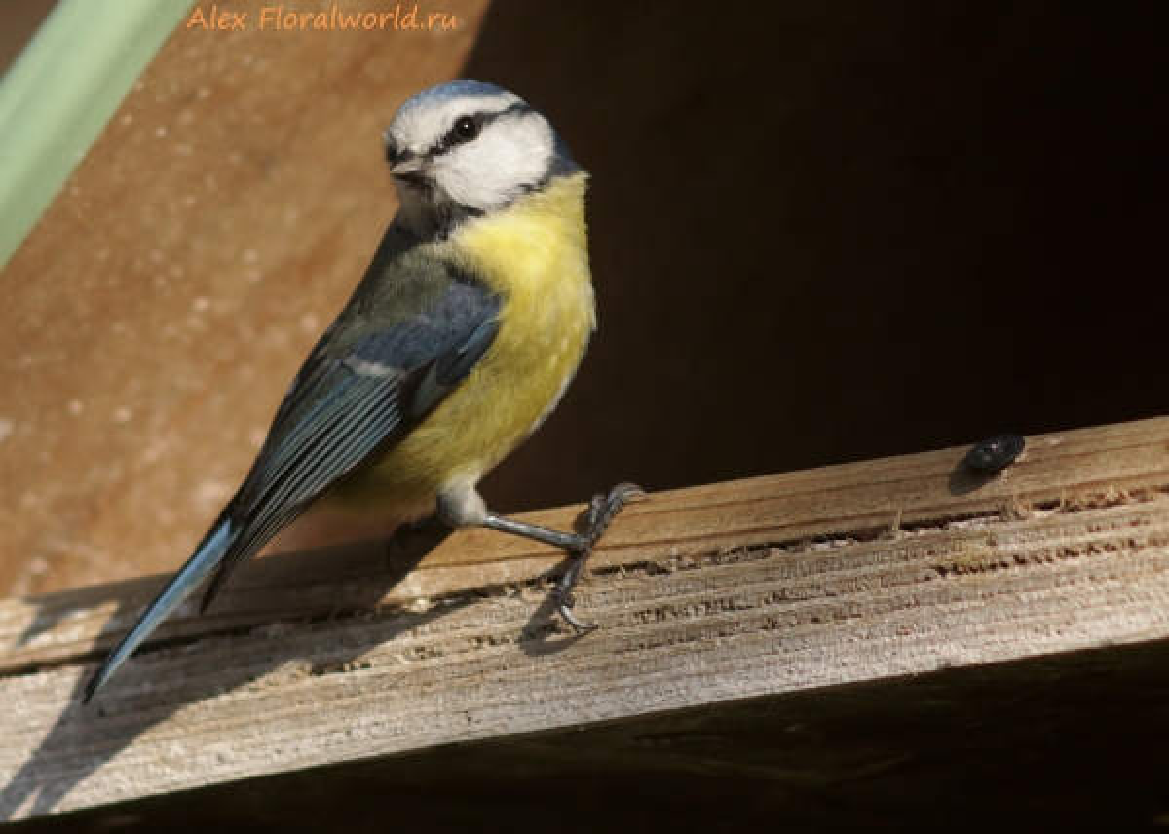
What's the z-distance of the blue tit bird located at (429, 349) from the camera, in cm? Around 28.6 cm.
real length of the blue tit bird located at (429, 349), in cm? Around 10.3 cm long.
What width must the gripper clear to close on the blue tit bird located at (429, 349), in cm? Best guess: 4.8 cm.
